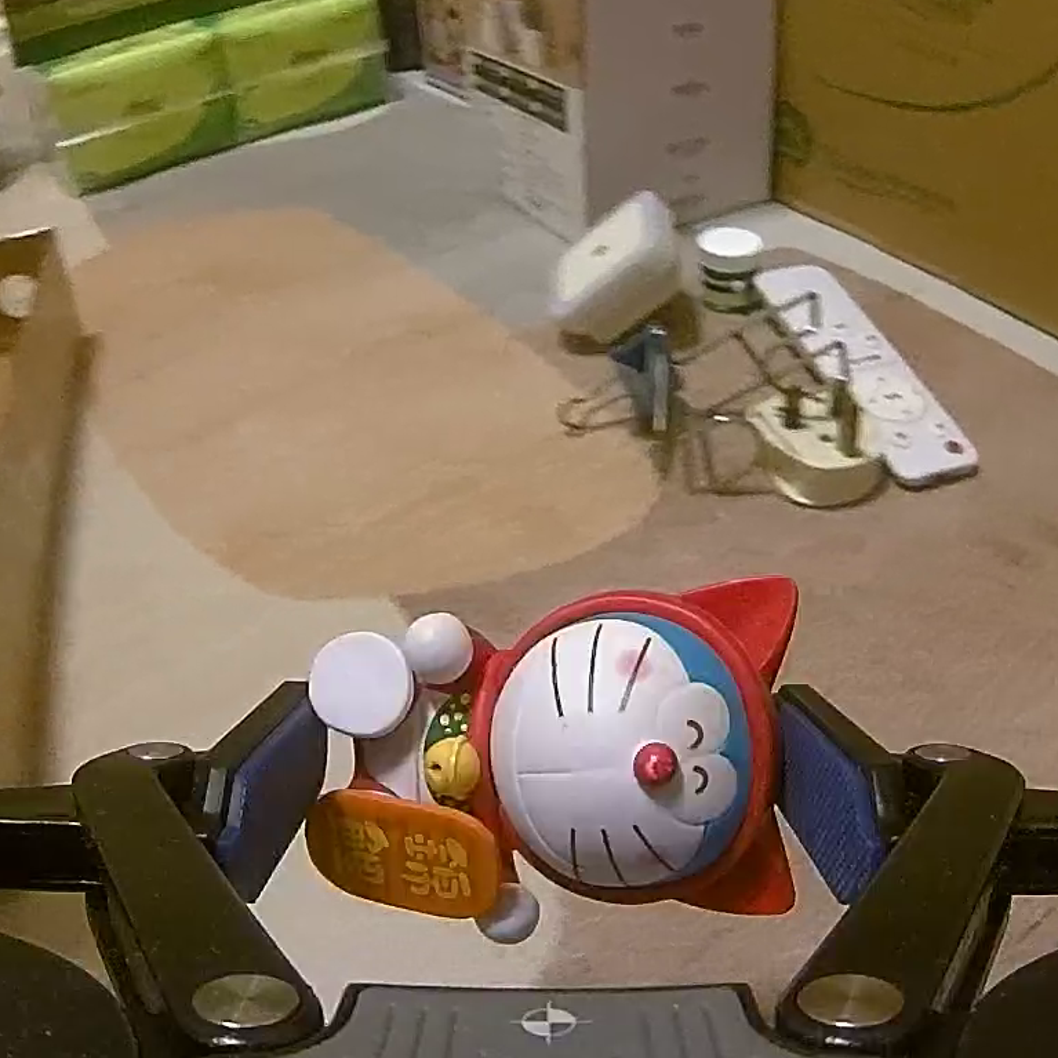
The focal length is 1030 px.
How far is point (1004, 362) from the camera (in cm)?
44.8
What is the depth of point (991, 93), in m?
0.44
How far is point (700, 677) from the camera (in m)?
0.12
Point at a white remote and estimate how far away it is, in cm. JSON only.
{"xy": [920, 444], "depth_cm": 39.1}
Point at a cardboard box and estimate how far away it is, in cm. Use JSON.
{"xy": [621, 33], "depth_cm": 49.0}
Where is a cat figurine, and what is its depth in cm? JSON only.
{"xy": [606, 751], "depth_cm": 11.6}
